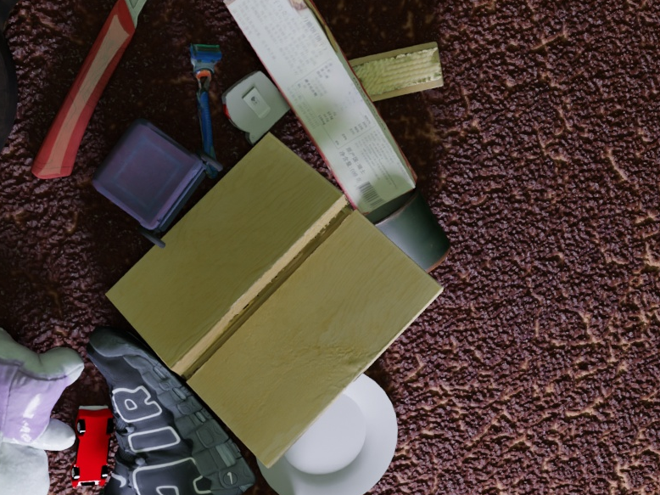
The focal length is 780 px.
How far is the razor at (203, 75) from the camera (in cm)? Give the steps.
Edge pixels: (208, 44), (208, 175)
Real span parallel to the image plane ≈ 14.0 cm
Apparent span = 175 - 44 = 131 px
Depth = focal length * real span / apparent span = 780 * 14.0 / 131 = 83.4 cm
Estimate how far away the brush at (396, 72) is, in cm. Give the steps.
Edge pixels: (360, 81), (440, 63)
Real span parallel to the image plane ≈ 9.1 cm
Apparent span = sqrt((440 - 360)^2 + (81 - 63)^2) = 82 px
Depth = focal length * real span / apparent span = 780 * 9.1 / 82 = 86.6 cm
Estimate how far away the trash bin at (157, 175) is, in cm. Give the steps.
Edge pixels: (214, 160), (152, 242)
Real span parallel to the image plane ≈ 10.1 cm
Apparent span = sqrt((214 - 152)^2 + (242 - 160)^2) = 103 px
Depth = focal length * real span / apparent span = 780 * 10.1 / 103 = 76.5 cm
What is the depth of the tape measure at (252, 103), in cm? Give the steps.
Edge pixels: (234, 84), (273, 126)
Real span parallel to the image plane ≈ 6.2 cm
Apparent span = sqrt((273 - 234)^2 + (126 - 84)^2) = 57 px
Depth = focal length * real span / apparent span = 780 * 6.2 / 57 = 84.8 cm
